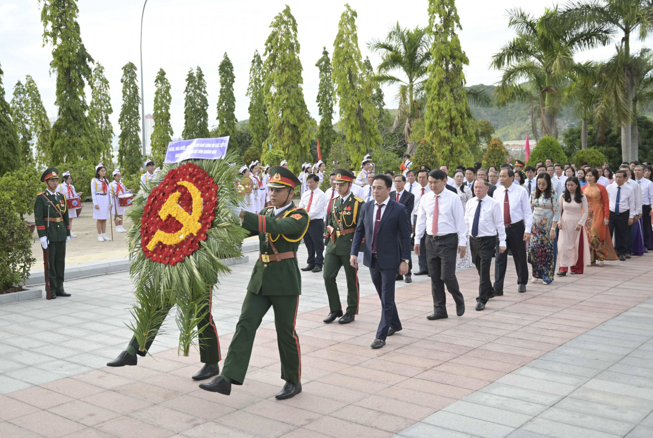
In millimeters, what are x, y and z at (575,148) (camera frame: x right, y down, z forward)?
(18038, -5106, 44094)

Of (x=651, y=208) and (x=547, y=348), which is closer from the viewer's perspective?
(x=547, y=348)

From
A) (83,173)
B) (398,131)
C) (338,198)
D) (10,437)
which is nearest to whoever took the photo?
(10,437)

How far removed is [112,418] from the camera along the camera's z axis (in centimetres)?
458

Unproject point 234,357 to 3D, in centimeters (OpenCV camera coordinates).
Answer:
(-72, 109, 477)

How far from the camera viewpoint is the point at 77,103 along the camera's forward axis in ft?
105

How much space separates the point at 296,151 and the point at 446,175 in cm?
3098

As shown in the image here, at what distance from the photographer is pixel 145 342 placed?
4.94 metres

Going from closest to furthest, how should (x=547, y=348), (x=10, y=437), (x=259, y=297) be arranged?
(x=10, y=437)
(x=259, y=297)
(x=547, y=348)

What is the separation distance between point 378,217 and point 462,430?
308cm

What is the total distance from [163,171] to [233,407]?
2037mm

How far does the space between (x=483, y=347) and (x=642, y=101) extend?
116 ft

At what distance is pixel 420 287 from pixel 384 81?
87.3ft

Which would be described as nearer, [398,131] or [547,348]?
[547,348]

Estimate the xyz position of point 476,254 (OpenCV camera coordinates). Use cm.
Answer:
(210, 50, 852)

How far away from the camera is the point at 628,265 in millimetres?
12125

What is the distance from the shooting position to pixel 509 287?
9.92m

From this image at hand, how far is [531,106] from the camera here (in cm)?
3759

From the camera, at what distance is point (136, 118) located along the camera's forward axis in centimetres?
5594

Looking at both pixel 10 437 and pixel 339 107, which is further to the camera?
pixel 339 107

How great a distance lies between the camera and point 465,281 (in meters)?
10.5

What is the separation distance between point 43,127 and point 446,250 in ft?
154

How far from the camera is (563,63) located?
27.8 metres
